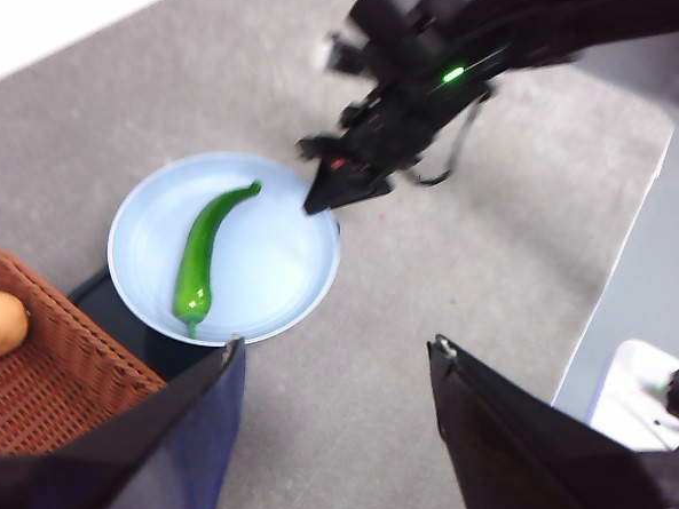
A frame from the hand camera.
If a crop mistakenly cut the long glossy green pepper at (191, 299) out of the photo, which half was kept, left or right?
right
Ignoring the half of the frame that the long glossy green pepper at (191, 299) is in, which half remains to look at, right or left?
right
